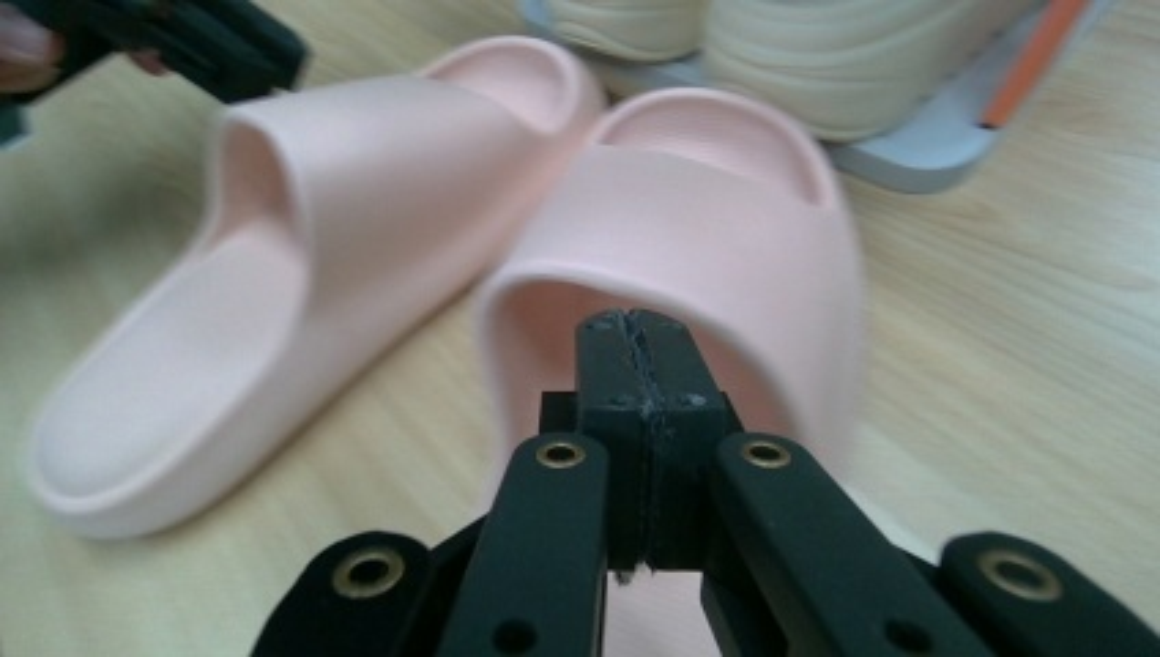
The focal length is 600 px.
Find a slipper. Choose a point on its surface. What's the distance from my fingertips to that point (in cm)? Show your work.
Where the fingertips would meet: pixel (625, 362), depth ≈ 11.2 cm
Slipper: pixel (381, 176), depth ≈ 18.2 cm
Forward = object depth - fingertip depth = 18.2 - 11.2 = 7.0 cm
Right of the fingertips ≈ -6.9 cm
Down from the fingertips ≈ -5.3 cm
Distance = √(forward² + right² + down²) = √(7.0² + (-6.9)² + (-5.3)²) = 11.2 cm
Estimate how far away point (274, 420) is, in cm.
20.5
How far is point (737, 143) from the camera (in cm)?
21.1
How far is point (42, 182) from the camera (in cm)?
35.0
